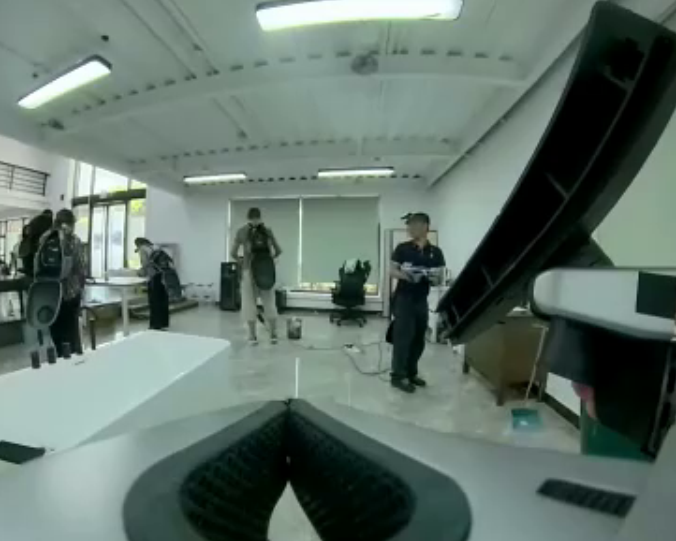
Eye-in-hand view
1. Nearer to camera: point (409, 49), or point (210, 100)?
point (409, 49)
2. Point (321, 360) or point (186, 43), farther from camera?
point (321, 360)
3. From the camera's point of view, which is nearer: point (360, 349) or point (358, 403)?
point (358, 403)
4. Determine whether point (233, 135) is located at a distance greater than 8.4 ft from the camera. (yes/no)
yes
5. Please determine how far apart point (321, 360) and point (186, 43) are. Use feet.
11.0
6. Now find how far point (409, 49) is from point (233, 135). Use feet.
8.5
